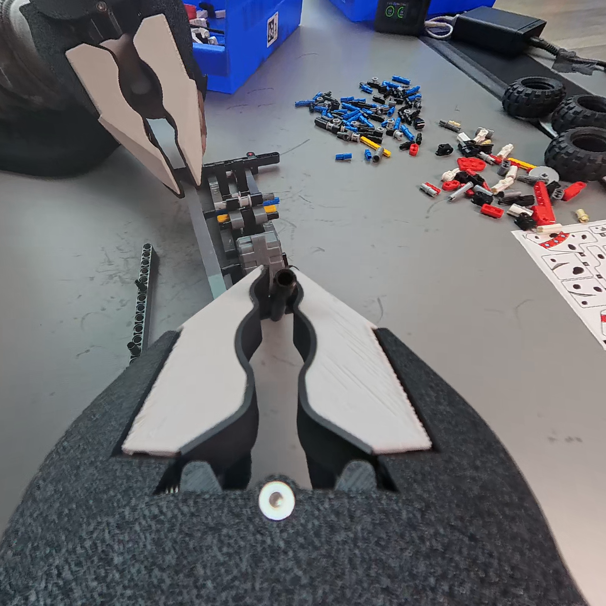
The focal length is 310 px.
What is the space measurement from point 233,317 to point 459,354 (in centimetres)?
16.3

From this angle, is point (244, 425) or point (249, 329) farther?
point (249, 329)

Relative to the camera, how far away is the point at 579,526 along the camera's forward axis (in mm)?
160

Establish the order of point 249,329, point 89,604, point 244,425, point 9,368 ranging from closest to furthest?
1. point 89,604
2. point 244,425
3. point 249,329
4. point 9,368

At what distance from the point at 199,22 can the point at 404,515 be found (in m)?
0.665

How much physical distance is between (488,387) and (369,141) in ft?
0.847

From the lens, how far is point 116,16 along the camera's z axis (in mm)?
181

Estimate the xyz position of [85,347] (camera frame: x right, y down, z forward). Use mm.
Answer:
(-143, 29, 192)

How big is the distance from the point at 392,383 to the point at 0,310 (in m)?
0.265

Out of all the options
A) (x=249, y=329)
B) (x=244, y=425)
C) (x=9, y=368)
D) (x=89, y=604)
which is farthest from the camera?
(x=9, y=368)

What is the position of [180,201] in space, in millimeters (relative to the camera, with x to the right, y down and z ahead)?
(-113, -92, 271)

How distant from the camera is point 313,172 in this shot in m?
0.302

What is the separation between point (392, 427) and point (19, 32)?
383mm

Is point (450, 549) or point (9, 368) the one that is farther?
point (9, 368)

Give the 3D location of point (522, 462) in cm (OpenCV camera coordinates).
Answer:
(11.3, 8.3, 17.3)

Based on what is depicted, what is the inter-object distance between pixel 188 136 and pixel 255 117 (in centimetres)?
19.6

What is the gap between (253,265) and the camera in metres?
0.177

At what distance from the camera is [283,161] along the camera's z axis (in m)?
0.310

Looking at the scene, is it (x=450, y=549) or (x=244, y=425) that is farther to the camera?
(x=244, y=425)

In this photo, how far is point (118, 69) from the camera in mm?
182

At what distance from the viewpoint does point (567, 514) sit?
0.531 ft

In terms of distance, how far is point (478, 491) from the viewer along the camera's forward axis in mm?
60

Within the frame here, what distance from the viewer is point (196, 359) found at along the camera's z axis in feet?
0.271
